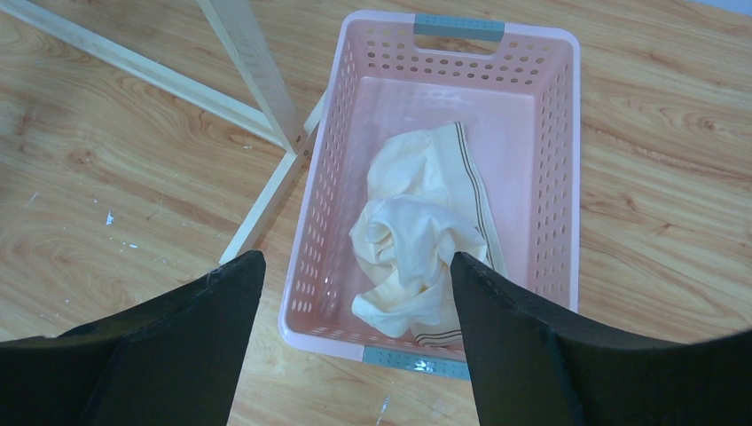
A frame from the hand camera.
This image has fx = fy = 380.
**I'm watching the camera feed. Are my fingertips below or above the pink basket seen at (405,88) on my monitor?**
below

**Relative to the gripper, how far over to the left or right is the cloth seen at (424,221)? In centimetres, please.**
right by 4.0 centimetres

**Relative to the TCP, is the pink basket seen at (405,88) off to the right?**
yes

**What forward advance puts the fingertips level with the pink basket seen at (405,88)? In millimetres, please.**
~289 millimetres

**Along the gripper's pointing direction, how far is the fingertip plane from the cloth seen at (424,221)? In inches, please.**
~3.0 inches

